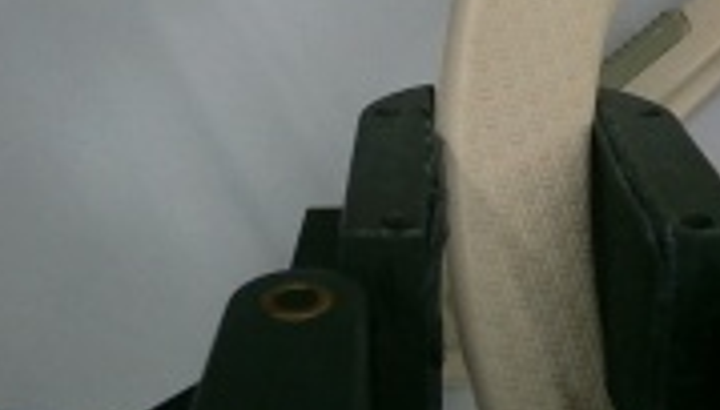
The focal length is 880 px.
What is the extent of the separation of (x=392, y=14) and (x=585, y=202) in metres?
0.084

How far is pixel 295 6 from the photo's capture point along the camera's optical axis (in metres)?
0.156

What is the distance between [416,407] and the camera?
0.068 m

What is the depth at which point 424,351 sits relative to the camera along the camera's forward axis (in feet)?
0.223

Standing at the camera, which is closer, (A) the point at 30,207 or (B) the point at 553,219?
(B) the point at 553,219

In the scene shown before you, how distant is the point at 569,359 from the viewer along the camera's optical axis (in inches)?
3.00

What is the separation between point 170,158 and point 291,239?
2.4cm

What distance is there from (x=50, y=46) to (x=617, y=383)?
115mm

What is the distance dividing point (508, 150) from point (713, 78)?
0.288 ft

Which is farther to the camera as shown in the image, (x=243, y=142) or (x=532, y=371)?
(x=243, y=142)

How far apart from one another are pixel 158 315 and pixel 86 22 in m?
0.054

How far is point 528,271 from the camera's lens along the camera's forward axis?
0.077 metres

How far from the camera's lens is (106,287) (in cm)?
13.6

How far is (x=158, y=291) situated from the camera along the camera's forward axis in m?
0.136

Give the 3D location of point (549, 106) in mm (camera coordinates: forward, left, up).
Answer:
(81, -18, 9)

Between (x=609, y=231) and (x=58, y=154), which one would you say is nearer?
(x=609, y=231)

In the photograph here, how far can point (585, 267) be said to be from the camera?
3.11 inches

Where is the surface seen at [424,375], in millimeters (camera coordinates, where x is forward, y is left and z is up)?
(68, -5, -13)

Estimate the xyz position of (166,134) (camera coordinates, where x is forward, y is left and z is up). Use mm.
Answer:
(146, 31, 12)

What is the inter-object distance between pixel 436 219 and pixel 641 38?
3.52 inches

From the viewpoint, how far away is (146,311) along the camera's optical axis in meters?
0.135
